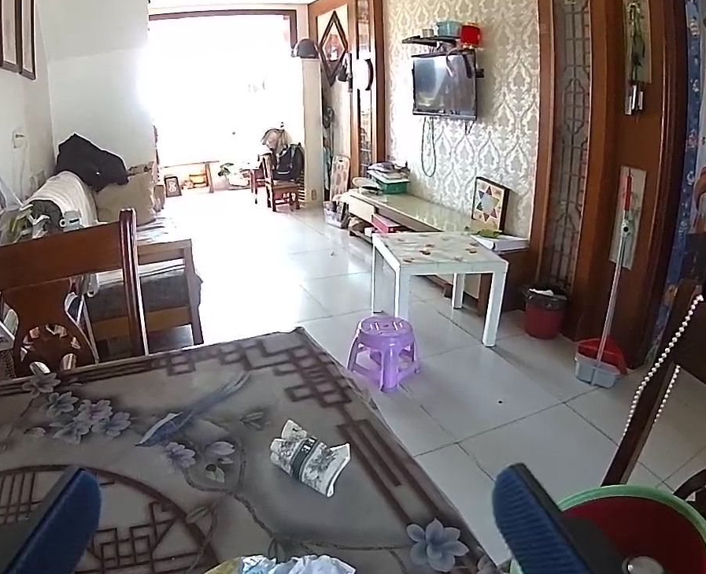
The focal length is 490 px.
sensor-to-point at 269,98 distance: 17 ft.
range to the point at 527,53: 8 ft.
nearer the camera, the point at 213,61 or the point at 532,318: The point at 532,318.
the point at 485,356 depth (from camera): 7 ft.
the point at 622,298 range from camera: 7 ft.
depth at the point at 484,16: 9 ft.
